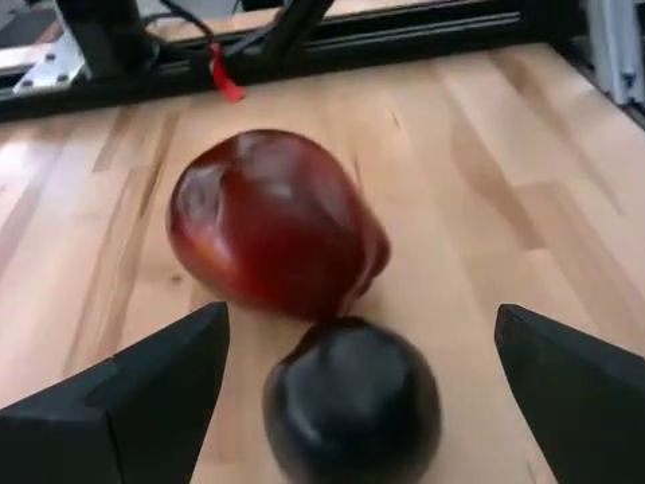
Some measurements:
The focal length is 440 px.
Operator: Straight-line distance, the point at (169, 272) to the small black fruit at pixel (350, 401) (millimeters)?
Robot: 135 mm
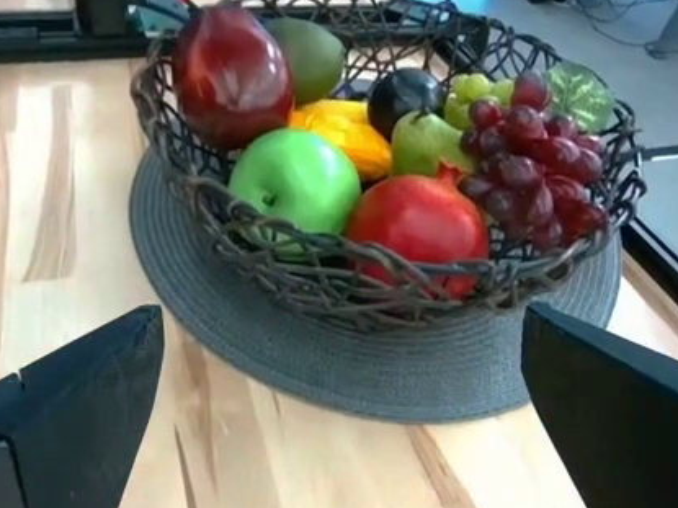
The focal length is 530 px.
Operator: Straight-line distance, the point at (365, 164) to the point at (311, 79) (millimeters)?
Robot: 76 mm
